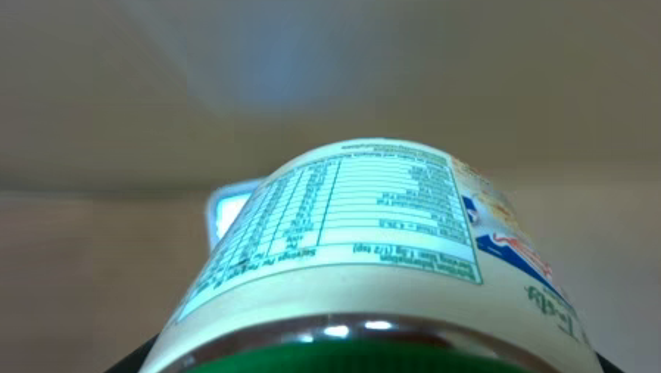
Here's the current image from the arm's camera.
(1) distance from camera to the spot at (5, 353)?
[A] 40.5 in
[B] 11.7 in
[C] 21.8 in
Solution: C
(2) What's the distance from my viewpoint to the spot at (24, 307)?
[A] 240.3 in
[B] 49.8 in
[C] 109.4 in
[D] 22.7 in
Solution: D
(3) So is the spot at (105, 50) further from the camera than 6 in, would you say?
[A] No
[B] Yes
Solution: B
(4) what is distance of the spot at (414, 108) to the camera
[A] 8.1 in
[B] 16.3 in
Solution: B
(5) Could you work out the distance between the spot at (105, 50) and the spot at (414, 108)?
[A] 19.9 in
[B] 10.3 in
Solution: B
